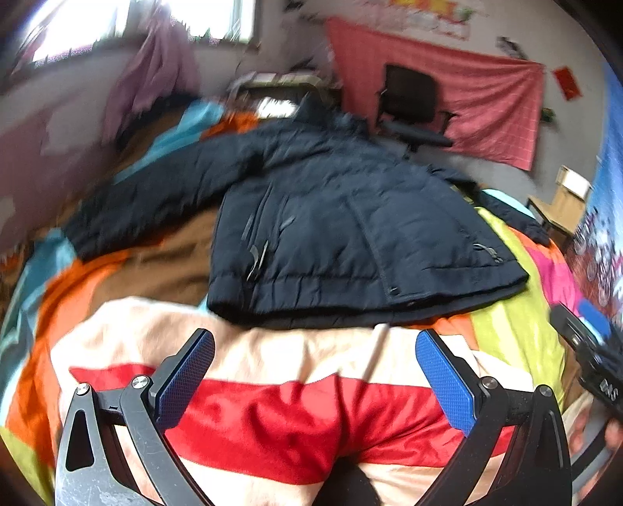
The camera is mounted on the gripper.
Query: Order the surface at column 134, row 387 and the surface at column 309, row 240 by distance to the camera: which is closest?
a: the surface at column 134, row 387
b: the surface at column 309, row 240
Result: a
Query: From this vantage point, how far off is the surface at column 264, row 62?
a: 4531 millimetres
b: 1041 millimetres
c: 499 millimetres
d: 2172 millimetres
Result: b
Query: How far off is the surface at column 333, row 347 from whoever took this picture?
a: 240 millimetres
b: 131 millimetres
c: 71 millimetres
Result: a
